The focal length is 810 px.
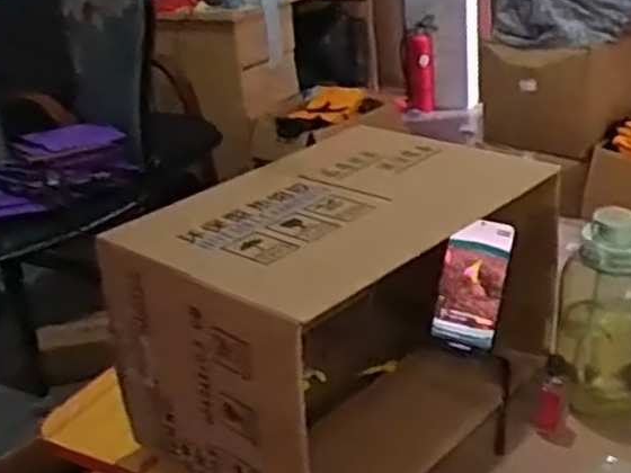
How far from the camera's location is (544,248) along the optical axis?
3.032 feet

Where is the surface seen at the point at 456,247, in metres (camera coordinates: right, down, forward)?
(0.165, 0.013, 0.947)

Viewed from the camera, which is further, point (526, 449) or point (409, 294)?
point (409, 294)

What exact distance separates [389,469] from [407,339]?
7.14 inches

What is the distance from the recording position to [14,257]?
2155mm

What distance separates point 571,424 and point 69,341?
1.48 meters

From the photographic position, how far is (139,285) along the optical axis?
73.6cm

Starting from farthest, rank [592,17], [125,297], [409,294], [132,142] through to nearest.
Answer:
[592,17], [132,142], [409,294], [125,297]

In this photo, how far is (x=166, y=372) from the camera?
2.581 ft

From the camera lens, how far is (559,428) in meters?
0.84

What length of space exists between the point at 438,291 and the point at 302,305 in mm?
232

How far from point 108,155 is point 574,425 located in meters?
1.54

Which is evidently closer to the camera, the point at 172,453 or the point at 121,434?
the point at 172,453

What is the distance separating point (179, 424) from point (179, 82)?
1970mm

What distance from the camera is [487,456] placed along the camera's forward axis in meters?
0.83

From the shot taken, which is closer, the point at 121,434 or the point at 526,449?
the point at 526,449

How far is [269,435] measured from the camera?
67.1 cm

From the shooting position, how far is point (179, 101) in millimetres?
2678

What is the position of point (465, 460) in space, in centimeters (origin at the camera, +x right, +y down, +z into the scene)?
(15.3, 22.8, 82.6)

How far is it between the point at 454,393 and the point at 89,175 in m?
1.46

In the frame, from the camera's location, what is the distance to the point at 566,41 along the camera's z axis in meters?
2.44

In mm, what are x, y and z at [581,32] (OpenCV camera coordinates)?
(810, -622, 2450)

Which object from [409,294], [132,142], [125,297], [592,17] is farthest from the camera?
[592,17]
